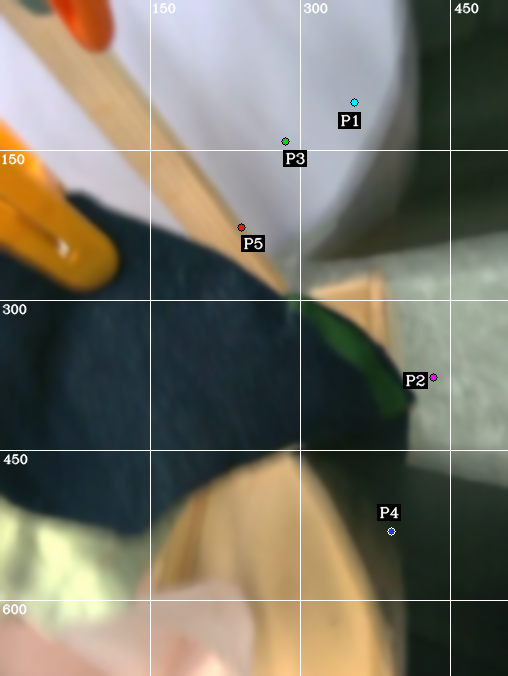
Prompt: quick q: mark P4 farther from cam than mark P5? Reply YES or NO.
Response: NO

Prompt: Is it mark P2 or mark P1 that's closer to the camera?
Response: Mark P2

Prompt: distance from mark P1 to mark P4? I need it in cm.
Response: ~66.9 centimeters

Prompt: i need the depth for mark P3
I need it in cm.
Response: ~65.1 centimeters

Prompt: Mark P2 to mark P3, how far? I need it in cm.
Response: ~40.0 centimeters

